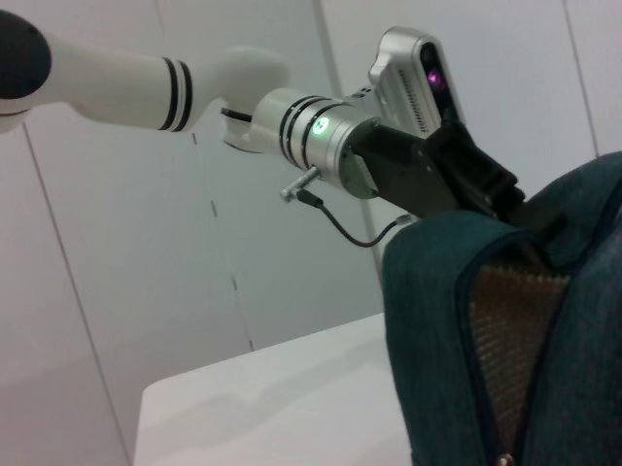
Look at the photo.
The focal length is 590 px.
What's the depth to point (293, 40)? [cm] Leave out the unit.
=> 127.5
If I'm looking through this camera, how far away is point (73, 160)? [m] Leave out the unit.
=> 1.283
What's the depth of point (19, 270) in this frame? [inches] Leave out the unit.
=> 51.6
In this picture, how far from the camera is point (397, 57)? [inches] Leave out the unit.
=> 16.8
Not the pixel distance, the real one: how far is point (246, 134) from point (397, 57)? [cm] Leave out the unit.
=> 14.1
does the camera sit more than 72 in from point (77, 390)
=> No
